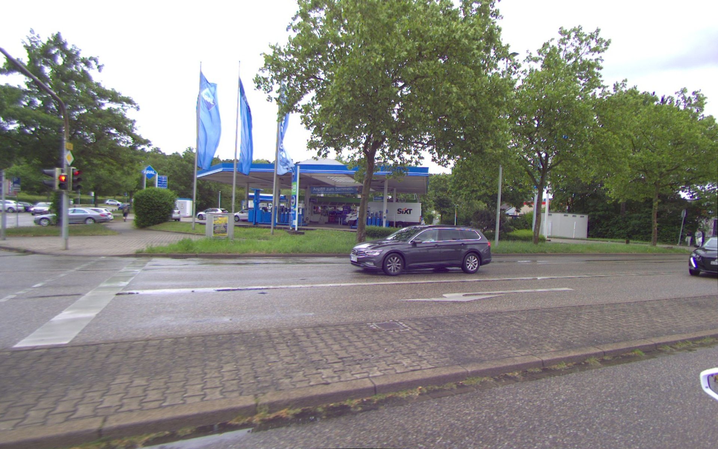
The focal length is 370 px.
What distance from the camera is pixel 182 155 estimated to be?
63.5m

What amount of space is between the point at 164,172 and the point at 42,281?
203 feet

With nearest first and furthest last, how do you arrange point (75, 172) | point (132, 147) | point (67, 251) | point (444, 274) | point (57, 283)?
point (57, 283) → point (444, 274) → point (67, 251) → point (75, 172) → point (132, 147)

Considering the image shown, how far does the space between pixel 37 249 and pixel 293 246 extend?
8984 millimetres

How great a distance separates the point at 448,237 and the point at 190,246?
9.59m

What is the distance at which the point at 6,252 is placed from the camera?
11.9m

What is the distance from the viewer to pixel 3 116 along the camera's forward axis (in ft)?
61.4

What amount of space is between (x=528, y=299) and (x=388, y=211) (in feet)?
92.6

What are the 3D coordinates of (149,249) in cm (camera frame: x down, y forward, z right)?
(76, 1342, -775)

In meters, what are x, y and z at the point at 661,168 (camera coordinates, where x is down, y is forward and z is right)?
(-4.45, 29.13, 23.70)

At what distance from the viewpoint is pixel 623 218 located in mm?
42522

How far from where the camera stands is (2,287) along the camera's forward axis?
6.58 m

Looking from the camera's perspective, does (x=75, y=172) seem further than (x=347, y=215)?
No

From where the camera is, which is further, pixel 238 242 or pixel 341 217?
pixel 341 217

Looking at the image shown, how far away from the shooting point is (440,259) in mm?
11211

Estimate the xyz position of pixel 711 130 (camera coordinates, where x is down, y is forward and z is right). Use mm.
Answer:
(-6475, 25712, 24416)

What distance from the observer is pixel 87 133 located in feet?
71.0

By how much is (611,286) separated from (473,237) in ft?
12.9

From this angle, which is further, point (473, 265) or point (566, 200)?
point (566, 200)

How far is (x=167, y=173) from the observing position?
6175 cm

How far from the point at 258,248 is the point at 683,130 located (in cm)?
2853

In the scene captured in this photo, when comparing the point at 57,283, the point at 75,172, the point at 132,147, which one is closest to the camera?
the point at 57,283

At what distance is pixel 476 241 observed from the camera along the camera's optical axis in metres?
11.7
